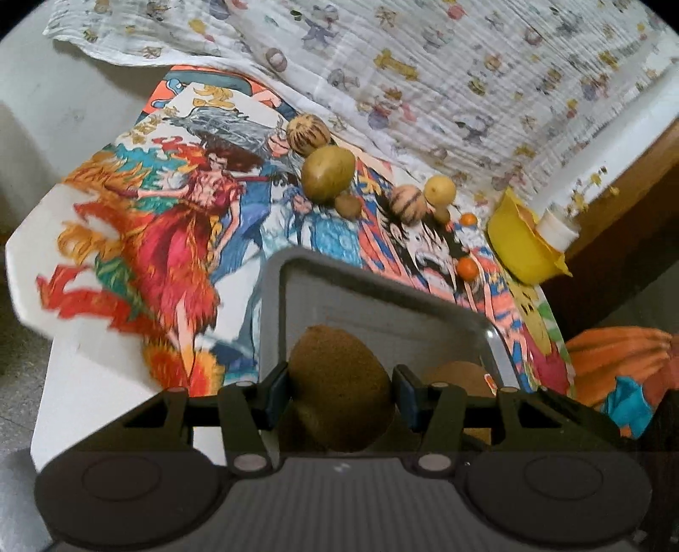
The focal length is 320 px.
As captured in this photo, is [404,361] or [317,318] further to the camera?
[404,361]

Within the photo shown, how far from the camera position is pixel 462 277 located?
0.42 metres

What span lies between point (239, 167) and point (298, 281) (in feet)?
0.43

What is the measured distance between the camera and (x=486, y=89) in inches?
15.36

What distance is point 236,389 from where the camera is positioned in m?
0.10

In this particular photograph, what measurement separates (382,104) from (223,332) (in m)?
0.41

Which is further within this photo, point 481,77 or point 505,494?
point 481,77

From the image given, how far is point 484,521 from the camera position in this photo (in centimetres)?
3.9

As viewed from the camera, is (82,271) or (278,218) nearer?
(82,271)

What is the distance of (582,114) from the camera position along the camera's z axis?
40.8cm

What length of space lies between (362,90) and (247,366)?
16.34 inches

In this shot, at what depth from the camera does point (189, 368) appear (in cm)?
16.3

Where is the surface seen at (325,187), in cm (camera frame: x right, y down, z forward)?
(-1.7, -10.6, 29.8)

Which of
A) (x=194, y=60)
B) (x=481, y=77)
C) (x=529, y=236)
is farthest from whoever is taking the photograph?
(x=529, y=236)

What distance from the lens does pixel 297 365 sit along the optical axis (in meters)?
0.14

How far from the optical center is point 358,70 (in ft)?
1.21

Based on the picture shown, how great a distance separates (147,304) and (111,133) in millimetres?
486

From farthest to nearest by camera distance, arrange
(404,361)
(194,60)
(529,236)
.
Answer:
1. (529,236)
2. (194,60)
3. (404,361)

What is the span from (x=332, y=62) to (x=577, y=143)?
523 millimetres

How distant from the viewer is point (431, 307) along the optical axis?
0.32m

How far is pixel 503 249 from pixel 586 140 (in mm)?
336

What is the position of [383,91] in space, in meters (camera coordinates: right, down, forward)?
(0.062, -0.305, 0.398)

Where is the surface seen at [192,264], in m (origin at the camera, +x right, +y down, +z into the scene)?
(-0.102, -0.020, 0.195)
